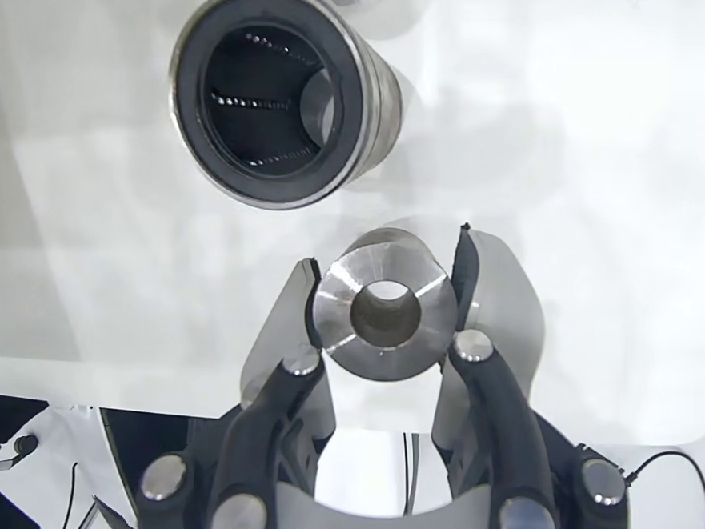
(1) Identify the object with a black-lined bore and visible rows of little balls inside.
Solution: It looks like a linear ball bearing with a metal outer shell.
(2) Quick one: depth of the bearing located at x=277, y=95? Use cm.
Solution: 13.5 centimeters
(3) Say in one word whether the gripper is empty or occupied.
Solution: Occupied
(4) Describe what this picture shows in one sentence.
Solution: A two-fingered gripper has a hollow metal cylinder between its fingers over a white surface, with a larger black-lined metal cylinder nearby.
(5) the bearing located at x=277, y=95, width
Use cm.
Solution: 5.2 centimeters
